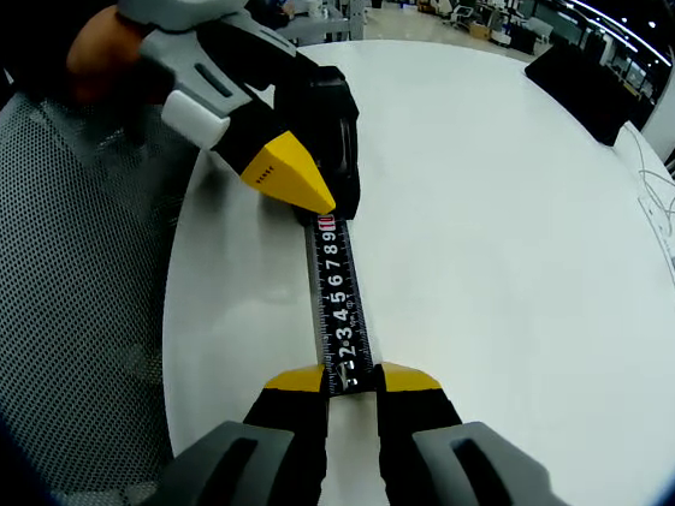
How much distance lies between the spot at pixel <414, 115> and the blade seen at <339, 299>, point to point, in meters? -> 0.204 meters.
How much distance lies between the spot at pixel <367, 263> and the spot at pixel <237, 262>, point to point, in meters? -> 0.085 meters.
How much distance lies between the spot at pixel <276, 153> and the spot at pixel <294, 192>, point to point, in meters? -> 0.022 meters.
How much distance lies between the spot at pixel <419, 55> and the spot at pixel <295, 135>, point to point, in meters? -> 0.364 meters.
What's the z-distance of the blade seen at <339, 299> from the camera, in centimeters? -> 12.8 centimeters.
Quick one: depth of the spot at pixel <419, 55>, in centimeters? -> 31.8 centimeters.
